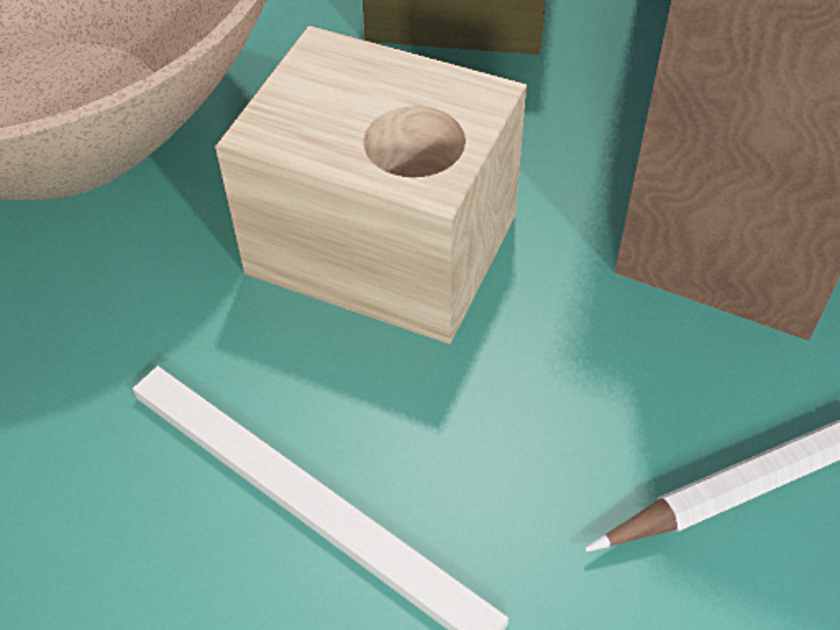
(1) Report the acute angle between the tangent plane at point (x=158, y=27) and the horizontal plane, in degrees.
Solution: about 49°
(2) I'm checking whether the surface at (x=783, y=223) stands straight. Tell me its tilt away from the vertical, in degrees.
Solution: about 0°
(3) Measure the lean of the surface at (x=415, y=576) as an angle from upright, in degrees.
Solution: about 90°
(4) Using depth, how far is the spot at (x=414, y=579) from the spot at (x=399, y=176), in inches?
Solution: about 3.9 inches
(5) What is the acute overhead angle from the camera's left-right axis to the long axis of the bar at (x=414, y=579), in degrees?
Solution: about 38°
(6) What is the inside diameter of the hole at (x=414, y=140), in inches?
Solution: about 1.1 inches
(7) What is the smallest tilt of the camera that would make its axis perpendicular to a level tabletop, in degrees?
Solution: about 37°
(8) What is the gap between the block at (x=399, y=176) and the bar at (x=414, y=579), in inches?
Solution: about 1.6 inches
